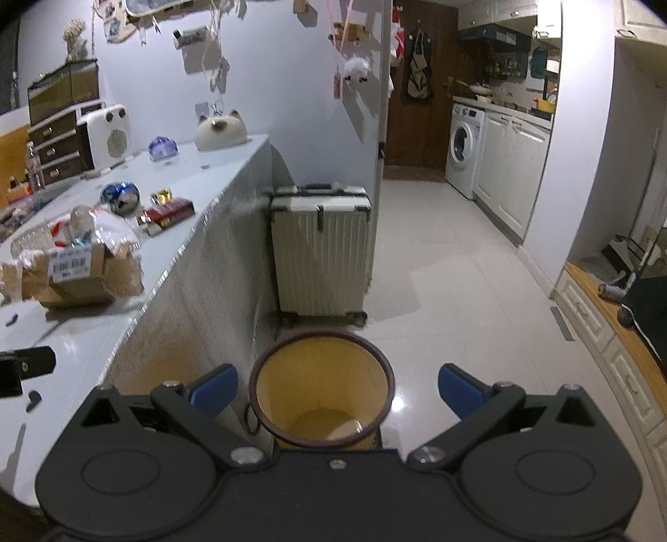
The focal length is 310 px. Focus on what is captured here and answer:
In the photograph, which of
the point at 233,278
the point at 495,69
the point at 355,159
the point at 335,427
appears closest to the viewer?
the point at 233,278

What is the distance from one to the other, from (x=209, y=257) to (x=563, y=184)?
5.559 ft

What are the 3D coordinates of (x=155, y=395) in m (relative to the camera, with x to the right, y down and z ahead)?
(-0.054, 0.031, 0.076)

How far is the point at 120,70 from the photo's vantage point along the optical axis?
0.763 m

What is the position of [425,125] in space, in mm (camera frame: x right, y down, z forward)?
(863, -1679, 2778)

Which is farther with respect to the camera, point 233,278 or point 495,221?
point 495,221

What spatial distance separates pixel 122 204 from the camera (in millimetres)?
458

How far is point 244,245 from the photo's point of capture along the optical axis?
0.697 m

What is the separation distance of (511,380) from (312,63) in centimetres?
140.1

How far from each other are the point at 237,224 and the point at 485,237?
1825mm

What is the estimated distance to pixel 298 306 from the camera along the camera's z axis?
1.244 metres

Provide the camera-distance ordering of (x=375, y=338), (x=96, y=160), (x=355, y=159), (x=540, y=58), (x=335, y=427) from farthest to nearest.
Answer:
1. (x=540, y=58)
2. (x=375, y=338)
3. (x=355, y=159)
4. (x=96, y=160)
5. (x=335, y=427)

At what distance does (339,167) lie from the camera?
112.2 centimetres

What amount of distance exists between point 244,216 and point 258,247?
7.21 inches

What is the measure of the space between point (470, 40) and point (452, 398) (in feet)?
11.406

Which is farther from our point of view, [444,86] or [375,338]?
[444,86]

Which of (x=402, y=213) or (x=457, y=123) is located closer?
(x=402, y=213)

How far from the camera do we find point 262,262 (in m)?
0.936

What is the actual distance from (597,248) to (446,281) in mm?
926

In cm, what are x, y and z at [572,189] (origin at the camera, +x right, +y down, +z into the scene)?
(119.1, -51.3, 121.0)

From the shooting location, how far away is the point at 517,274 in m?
1.628

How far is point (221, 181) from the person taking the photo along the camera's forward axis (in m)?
0.590

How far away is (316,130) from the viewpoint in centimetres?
103.0
